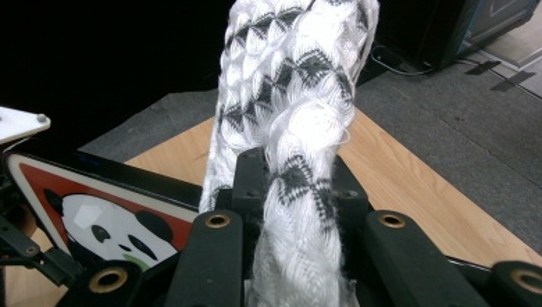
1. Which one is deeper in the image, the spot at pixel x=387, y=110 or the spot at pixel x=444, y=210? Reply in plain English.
Between the spot at pixel x=444, y=210 and the spot at pixel x=387, y=110, the one lying at greater depth is the spot at pixel x=387, y=110.
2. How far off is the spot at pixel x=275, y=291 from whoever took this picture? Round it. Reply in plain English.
In this image, the depth of the spot at pixel x=275, y=291 is roughly 7 cm.
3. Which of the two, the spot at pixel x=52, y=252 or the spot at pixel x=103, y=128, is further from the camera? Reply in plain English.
Comparing the spot at pixel x=103, y=128 and the spot at pixel x=52, y=252, the more distant object is the spot at pixel x=103, y=128.
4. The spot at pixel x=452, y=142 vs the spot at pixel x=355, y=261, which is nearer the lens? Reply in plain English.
Comparing the spot at pixel x=452, y=142 with the spot at pixel x=355, y=261, the nearer to the camera is the spot at pixel x=355, y=261.
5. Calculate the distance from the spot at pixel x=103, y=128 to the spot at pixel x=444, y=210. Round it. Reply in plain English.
The vector from the spot at pixel x=103, y=128 to the spot at pixel x=444, y=210 has a length of 130 cm.
